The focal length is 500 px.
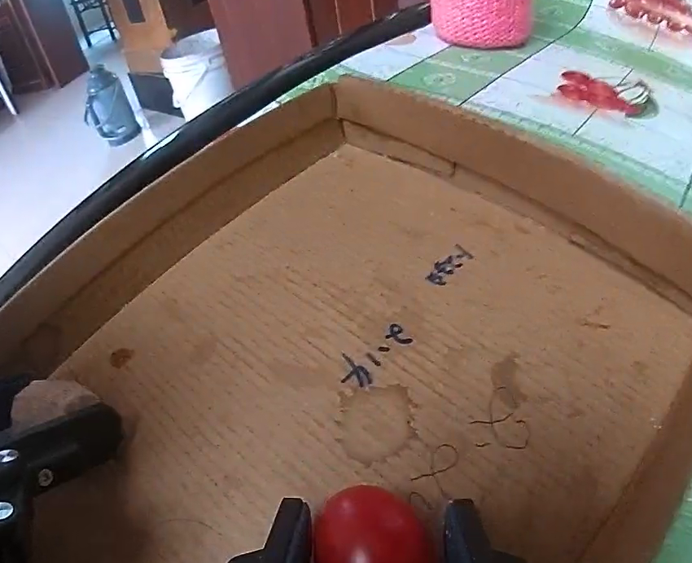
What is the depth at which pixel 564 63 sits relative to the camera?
316 millimetres

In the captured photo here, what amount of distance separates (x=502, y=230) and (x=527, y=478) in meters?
0.103

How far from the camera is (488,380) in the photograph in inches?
5.90

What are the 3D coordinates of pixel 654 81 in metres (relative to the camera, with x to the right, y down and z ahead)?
(0.217, -0.159, 0.297)

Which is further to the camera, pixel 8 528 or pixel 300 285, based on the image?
pixel 300 285

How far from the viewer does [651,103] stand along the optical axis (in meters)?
0.274

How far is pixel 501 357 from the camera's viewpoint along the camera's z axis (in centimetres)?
15.5

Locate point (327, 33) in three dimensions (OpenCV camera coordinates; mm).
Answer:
(-59, -713, 1309)

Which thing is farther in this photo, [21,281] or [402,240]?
[21,281]

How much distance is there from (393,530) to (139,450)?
0.314 feet

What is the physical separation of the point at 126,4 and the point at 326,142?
6.944 feet

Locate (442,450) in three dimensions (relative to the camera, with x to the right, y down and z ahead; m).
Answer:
(0.028, 0.048, 0.136)

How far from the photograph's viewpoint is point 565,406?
0.459 ft

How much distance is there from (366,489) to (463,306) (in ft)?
0.271

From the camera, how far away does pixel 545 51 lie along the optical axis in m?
0.333

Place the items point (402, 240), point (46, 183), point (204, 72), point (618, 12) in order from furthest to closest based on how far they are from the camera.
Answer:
point (46, 183) → point (204, 72) → point (618, 12) → point (402, 240)

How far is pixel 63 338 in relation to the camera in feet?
0.598

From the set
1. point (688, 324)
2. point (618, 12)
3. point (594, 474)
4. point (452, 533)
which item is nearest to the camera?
point (452, 533)

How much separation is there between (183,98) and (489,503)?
1.885 m

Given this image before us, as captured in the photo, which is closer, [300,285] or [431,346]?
[431,346]

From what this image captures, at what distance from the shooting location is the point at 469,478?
12.9 centimetres

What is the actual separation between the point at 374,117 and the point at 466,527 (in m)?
0.189

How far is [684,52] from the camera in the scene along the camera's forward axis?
0.328 metres
